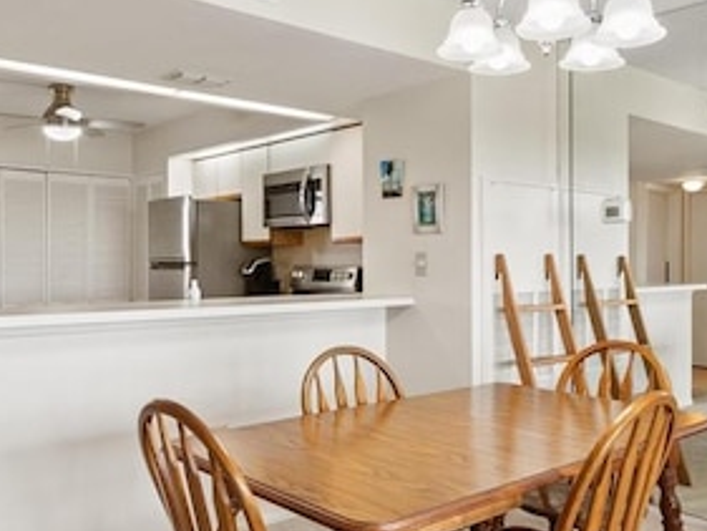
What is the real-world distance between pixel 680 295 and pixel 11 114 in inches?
195

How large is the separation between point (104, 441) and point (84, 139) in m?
4.08

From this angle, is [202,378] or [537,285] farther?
[537,285]

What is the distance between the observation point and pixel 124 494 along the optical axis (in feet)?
9.65

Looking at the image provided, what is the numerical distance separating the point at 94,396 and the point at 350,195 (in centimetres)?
225

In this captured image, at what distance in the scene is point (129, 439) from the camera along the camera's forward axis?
9.71ft

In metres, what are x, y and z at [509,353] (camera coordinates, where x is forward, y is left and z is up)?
(3.76, -0.80, -0.45)

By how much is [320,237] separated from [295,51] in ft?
7.86

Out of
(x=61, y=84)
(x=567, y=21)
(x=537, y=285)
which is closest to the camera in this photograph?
(x=567, y=21)

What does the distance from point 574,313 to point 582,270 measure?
0.24m

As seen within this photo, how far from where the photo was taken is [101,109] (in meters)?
5.67

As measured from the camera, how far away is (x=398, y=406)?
2.49 metres

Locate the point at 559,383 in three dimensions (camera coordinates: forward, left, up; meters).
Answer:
(2.78, -0.78, -0.44)

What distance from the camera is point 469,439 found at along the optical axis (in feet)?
6.78

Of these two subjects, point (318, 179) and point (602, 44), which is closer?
point (602, 44)

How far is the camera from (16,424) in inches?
105

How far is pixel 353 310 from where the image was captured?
3.66 metres

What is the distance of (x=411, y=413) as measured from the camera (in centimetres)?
237

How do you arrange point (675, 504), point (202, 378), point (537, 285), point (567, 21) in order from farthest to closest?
1. point (537, 285)
2. point (202, 378)
3. point (675, 504)
4. point (567, 21)

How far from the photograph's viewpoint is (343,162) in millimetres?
4686

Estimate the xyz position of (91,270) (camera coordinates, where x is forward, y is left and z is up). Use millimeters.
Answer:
(6455, 2297, -41)

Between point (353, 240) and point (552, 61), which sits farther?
point (353, 240)

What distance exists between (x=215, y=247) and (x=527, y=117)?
9.27 feet
